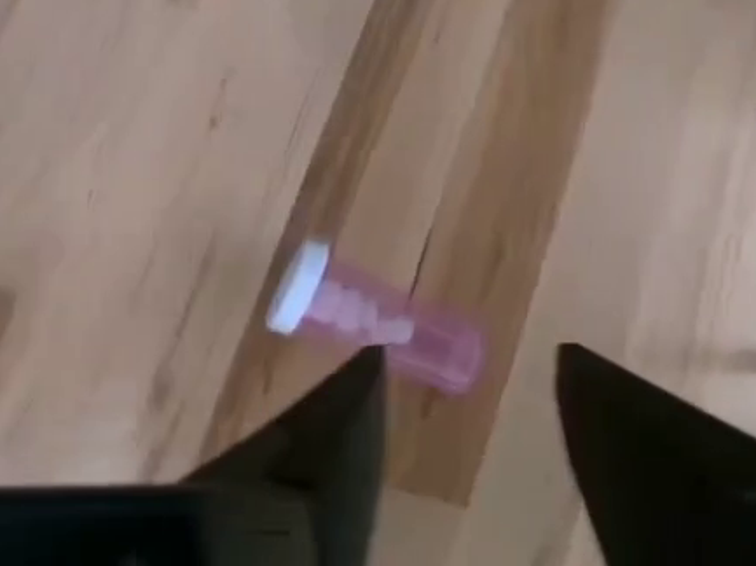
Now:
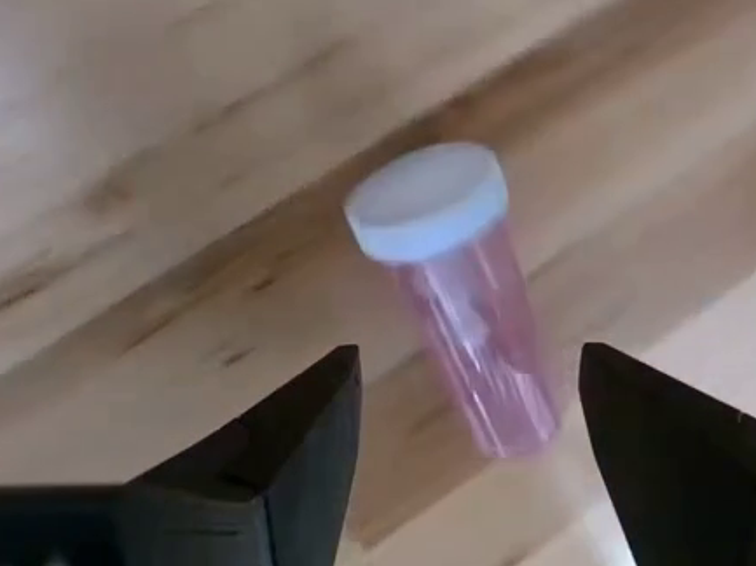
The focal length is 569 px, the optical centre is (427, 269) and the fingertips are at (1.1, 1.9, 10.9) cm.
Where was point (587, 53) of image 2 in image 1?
[336, 154]
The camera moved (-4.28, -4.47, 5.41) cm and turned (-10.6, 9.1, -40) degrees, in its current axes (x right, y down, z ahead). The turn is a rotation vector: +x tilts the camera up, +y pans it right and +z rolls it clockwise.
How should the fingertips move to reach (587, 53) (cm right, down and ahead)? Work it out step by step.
Match in image 1: (336, 154)
Lens distortion: small
With the camera's turn undone = (336, 154) rotated by (10.6, -9.1, 40) degrees = (382, -25)
Shift in x = 382 − 587 = -205 px
Pixels from centre = 382 − 427 = -45 px
Depth = (focal length × move right − pixels from centre × move ahead) / shift = (569 × (-4.28) − (-45) × 5.41) / (-205) = (-2435.32 − (-243.45)) / (-205) = -2191.87 / (-205) = 10.7 cm
Right of the camera = (x − centre x) × depth / focal length = (587 − 427) × 10.7 / 569 = 3.0 cm
Down from the camera = (y − centre y) × depth / focal length = (53 − 269) × 10.7 / 569 = -4.1 cm
From the fingertips = (right, down, depth) − fingertips = (3.0, -4.1, 10.7) − (1.1, 1.9, 10.9) = (1.9, -6.0, -0.2) cm
If I closed now, would that point be between the fingertips? no
